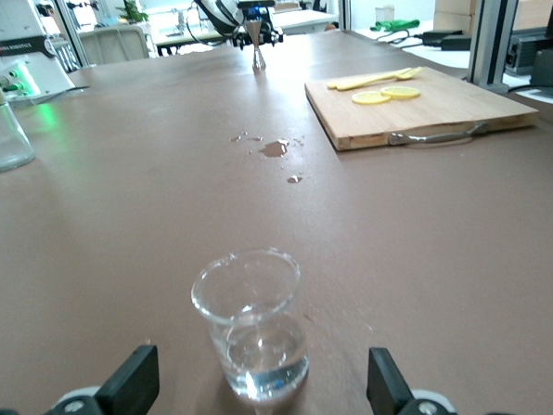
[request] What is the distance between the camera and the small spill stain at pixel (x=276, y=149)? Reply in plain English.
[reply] In camera coordinates, the small spill stain at pixel (x=276, y=149) has a depth of 17.7 inches.
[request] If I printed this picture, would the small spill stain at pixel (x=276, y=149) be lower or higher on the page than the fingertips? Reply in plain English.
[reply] The small spill stain at pixel (x=276, y=149) is higher in the picture.
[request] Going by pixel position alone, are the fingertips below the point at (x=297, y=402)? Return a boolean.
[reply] False.
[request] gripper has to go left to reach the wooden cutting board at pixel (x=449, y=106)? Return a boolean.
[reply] false
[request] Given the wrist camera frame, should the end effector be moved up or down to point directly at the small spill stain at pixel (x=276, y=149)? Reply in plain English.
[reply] Judging by the wrist camera, the tool tip reaches alignment with the small spill stain at pixel (x=276, y=149) by moving up.
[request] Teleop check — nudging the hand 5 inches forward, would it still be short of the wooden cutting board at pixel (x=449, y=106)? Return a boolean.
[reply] true
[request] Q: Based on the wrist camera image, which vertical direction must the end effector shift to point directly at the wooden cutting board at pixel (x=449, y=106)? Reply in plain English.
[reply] To be aimed dead at the wooden cutting board at pixel (x=449, y=106), I should move in my camera view up.
